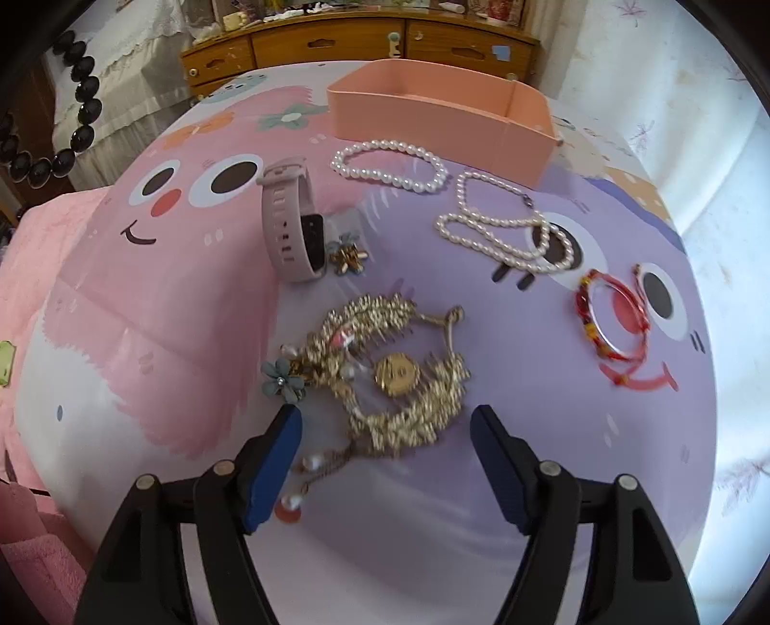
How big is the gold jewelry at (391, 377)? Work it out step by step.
Physical size: about 2.0 cm
Edge pixels: (380, 388), (412, 358)
Size in the image = sqrt((412 - 380)^2 + (388 - 358)^2) = 44 px
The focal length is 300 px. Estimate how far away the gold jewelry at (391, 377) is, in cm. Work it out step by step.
Distance = focal length * physical size / size in the image = 300 * 2.0 / 44 = 13.6 cm
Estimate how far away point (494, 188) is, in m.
0.183
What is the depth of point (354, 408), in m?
0.125
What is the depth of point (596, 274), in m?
0.149
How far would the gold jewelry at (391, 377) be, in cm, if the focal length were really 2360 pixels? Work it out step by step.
Distance = focal length * physical size / size in the image = 2360 * 2.0 / 44 = 107.3 cm
